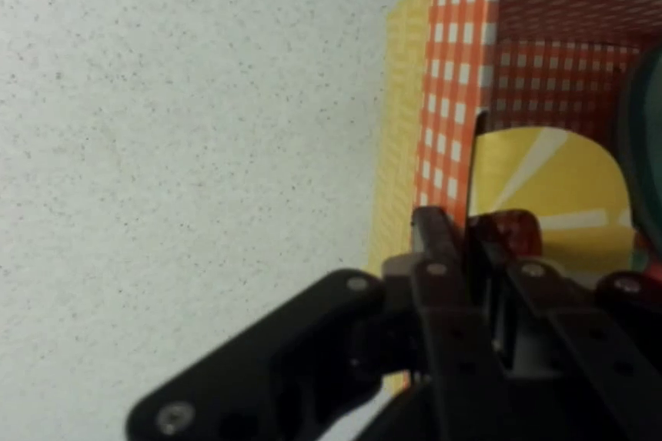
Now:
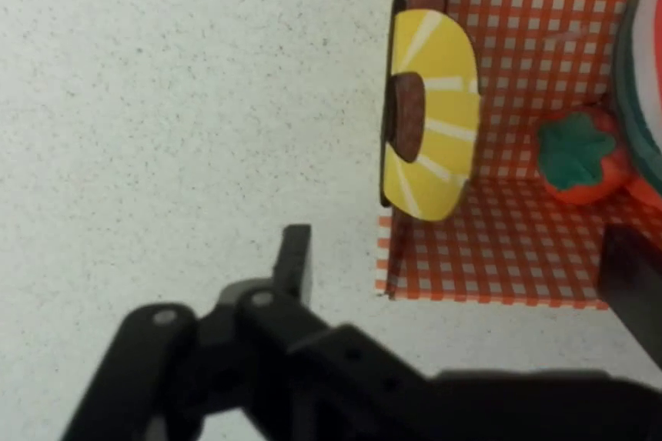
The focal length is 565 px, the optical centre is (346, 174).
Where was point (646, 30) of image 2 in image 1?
moved
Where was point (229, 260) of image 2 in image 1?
out of view
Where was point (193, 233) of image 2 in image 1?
out of view
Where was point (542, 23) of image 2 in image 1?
moved
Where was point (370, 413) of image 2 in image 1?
on the gripper
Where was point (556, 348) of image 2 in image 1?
hidden
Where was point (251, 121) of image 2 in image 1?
out of view
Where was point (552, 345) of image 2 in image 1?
hidden
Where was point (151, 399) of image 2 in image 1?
on the gripper
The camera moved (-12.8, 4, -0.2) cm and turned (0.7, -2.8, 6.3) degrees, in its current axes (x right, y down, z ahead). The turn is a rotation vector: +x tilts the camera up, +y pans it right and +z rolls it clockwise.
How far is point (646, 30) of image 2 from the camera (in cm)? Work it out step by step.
Match in image 1: it moved, so can't triangulate
Estimated depth ≈ 23.9 cm
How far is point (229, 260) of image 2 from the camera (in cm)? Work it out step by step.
Match in image 1: out of view, so can't triangulate
Estimated depth ≈ 36.1 cm
